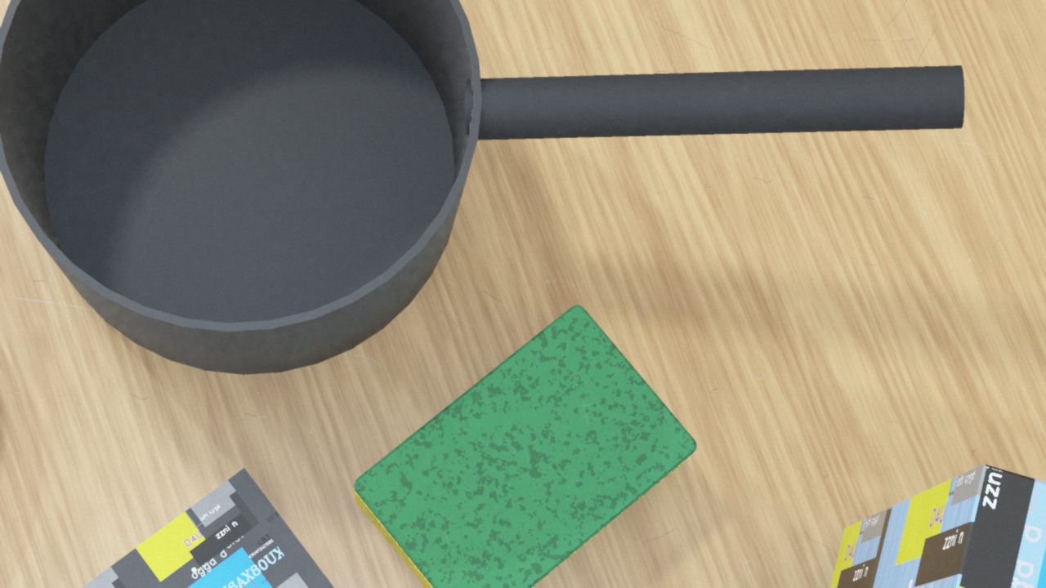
Of the two, the surface at (955, 496) and the sponge @ (525, 463), the farther is the sponge @ (525, 463).
Of the two, the surface at (349, 296) and the surface at (456, 247), the farther is the surface at (456, 247).
Of the two, the pot @ (321, 153) and the surface at (1035, 487), the farther is the pot @ (321, 153).
The camera sees the surface at (113, 24) at a depth of 81 cm.
Along the camera's viewing axis, the surface at (149, 530) is 77 cm out.
The distance from the camera to the surface at (650, 424) is 75 cm.
The vector from the surface at (650, 424) to the surface at (113, 24) has a length of 26 cm.
